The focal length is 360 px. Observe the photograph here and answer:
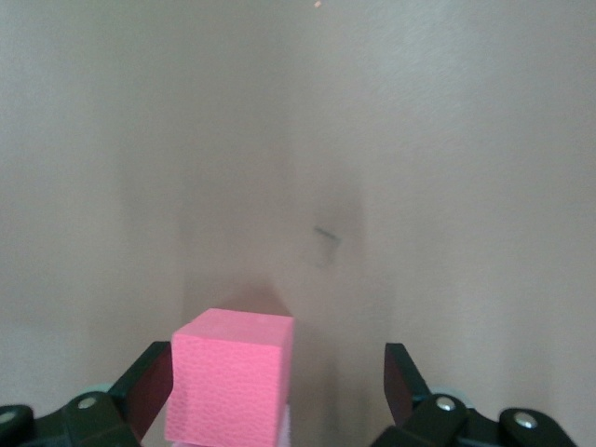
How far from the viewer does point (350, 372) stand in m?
0.244

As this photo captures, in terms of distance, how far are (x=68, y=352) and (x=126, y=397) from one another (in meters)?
0.190

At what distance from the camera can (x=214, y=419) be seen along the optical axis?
17.3 cm

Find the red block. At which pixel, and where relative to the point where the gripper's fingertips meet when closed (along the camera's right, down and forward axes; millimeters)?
(233, 372), offset (-22, 7, 8)

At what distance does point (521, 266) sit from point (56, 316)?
12.90 inches

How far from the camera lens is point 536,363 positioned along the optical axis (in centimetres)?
23.2

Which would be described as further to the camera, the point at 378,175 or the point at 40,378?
the point at 40,378

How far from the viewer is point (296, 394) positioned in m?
0.248

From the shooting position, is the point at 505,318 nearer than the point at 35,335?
Yes

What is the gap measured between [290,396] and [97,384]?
0.141 meters

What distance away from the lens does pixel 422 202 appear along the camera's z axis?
23.9 centimetres

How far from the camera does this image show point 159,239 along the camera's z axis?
25.5 centimetres

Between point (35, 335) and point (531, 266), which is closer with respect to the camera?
point (531, 266)

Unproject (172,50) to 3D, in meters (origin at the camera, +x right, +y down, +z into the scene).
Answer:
(-0.091, -0.125, 0.253)

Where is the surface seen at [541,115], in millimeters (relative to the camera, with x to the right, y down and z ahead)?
(156, -72, 231)

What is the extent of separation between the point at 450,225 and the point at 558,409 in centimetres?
13.7

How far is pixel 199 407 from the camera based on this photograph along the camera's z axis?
0.570 feet

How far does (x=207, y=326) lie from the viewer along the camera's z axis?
198 millimetres
